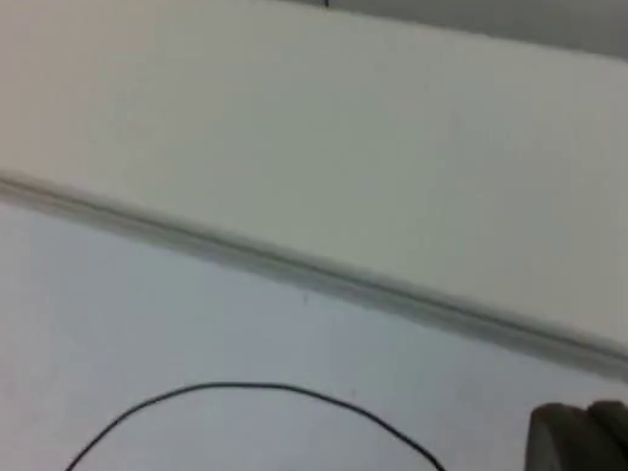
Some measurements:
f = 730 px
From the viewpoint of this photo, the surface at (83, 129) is 41cm away.
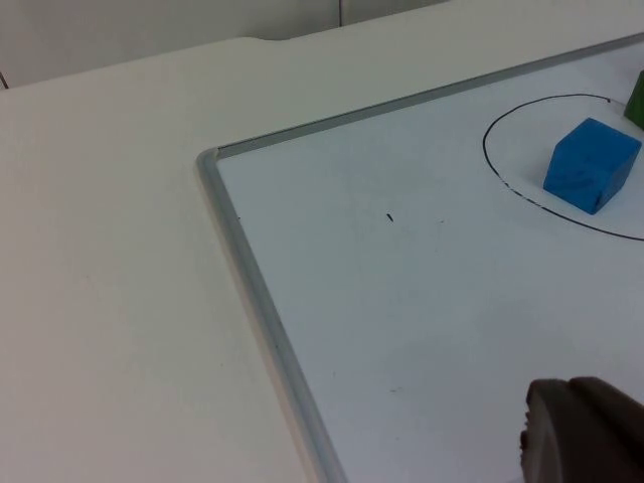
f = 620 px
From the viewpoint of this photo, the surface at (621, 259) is 49cm away.
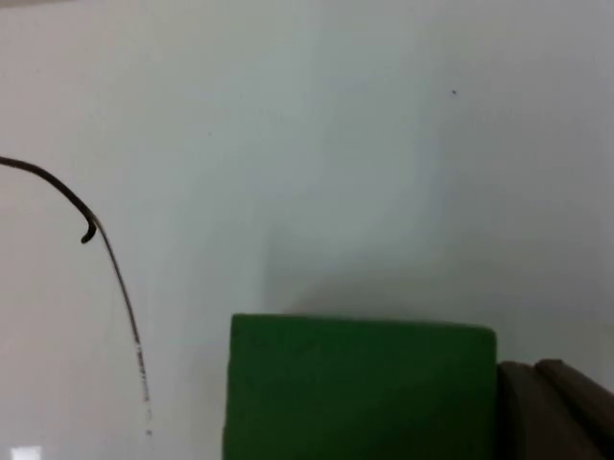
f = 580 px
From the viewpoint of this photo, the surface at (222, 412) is 16cm away.
